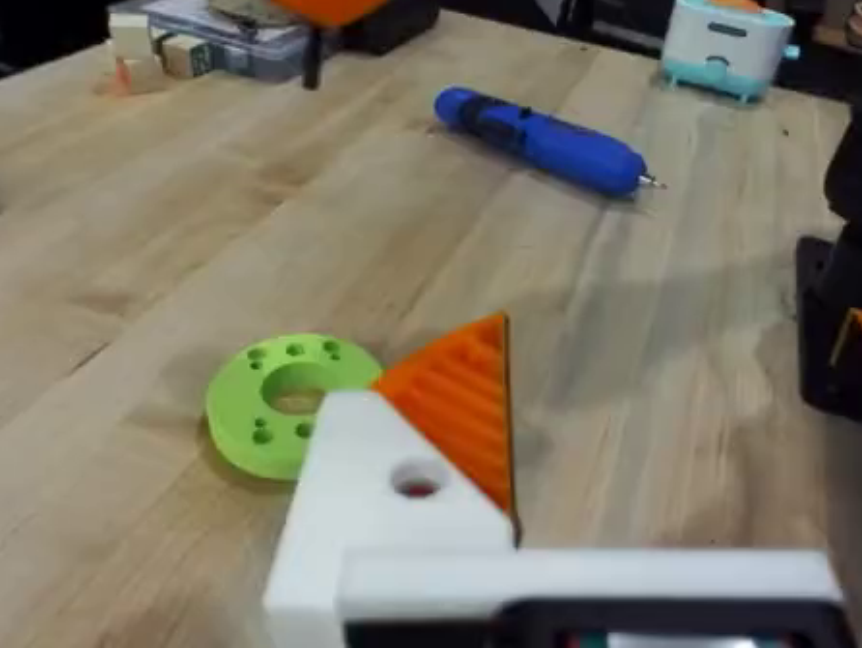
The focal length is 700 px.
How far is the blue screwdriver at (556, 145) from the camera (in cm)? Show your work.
True size ≈ 21.3 cm
Edges: (435, 97), (654, 185)
Size in pixels = √((654 − 435)² + (185 − 97)²) = 236 px
Depth = focal length × true size ÷ size in pixels = 700 × 21.3 ÷ 236 = 63.2 cm
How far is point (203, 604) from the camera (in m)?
0.281
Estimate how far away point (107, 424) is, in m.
0.344
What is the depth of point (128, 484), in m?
0.319
